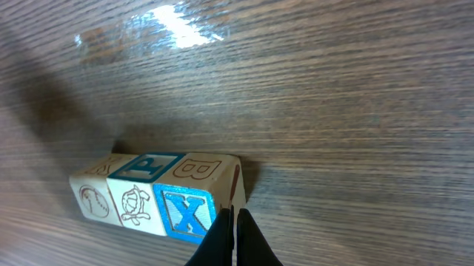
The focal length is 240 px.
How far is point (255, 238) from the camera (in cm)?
6.7
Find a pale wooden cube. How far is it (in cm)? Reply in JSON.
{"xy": [87, 181], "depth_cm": 11.9}
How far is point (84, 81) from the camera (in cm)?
13.6
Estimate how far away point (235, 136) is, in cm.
11.2
